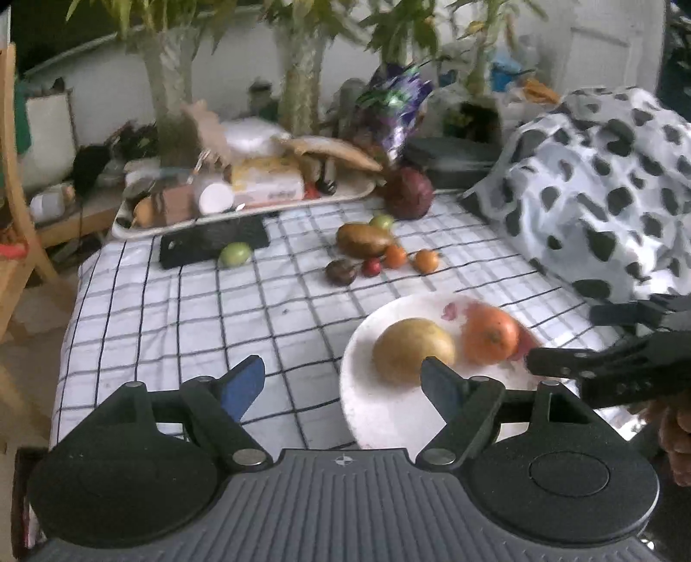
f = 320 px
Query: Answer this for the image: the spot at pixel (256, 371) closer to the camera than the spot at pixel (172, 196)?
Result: Yes.
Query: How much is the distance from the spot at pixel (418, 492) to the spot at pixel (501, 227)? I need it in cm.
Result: Approximately 48.1 centimeters.
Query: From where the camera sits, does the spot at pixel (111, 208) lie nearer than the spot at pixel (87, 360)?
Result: No.
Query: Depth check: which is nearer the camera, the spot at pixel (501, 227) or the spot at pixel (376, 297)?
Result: The spot at pixel (376, 297).
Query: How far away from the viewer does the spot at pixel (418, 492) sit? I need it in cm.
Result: Approximately 5.0 centimeters.
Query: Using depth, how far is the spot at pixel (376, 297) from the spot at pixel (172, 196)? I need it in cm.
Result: Approximately 30.1 centimeters.
